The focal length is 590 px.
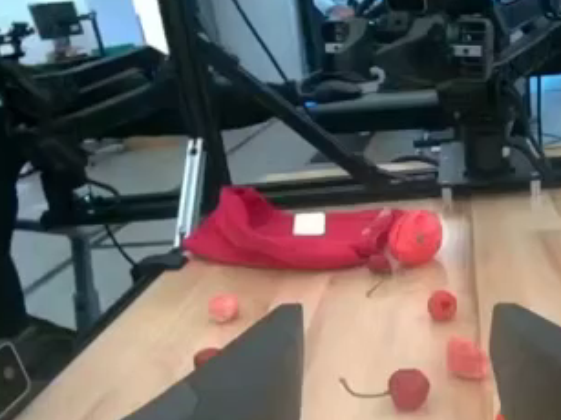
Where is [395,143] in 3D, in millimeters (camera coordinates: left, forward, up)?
(-233, 1175, 133)

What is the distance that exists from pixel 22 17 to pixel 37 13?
12.88 inches

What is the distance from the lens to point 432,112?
109.6 cm

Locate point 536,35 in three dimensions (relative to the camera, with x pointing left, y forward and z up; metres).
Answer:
(-0.312, 0.695, 0.213)

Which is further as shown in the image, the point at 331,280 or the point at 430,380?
the point at 331,280

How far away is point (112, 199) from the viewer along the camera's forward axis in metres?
0.918

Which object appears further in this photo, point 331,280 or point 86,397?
point 331,280

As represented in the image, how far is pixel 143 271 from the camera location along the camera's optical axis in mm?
676

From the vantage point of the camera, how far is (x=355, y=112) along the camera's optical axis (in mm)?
1129

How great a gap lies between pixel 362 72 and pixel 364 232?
0.165 m

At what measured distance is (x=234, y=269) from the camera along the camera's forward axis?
0.639 meters

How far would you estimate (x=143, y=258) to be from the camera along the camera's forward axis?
2.500 feet

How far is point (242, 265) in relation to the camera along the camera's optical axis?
645mm

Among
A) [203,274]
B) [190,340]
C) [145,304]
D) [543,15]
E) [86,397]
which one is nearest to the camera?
[86,397]

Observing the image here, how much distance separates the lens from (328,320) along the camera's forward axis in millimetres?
497

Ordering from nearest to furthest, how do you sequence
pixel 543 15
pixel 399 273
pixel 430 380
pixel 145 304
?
pixel 430 380 → pixel 399 273 → pixel 145 304 → pixel 543 15

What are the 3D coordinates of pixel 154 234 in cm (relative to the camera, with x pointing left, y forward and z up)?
(17.9, 88.8, -3.6)

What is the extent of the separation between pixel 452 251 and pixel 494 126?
0.658 feet

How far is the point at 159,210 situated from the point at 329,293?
38.9cm

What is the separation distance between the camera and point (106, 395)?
0.456 metres

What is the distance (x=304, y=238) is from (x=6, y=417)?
31.1 cm

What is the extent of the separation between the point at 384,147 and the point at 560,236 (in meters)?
0.638

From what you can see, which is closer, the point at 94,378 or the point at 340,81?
the point at 94,378
